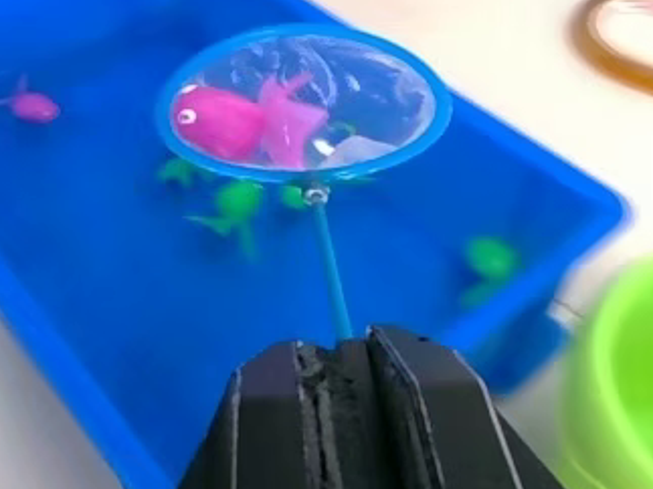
* **depth at the pink fish at x=245, y=122:** 221 millimetres
* **depth reading for point x=334, y=91:** 226 millimetres
* **distance camera to point x=645, y=65:** 455 millimetres
* **point x=391, y=423 → the pink fish at x=245, y=122 length:** 160 millimetres
* **measured distance point x=356, y=433 to point x=334, y=91:** 166 millimetres
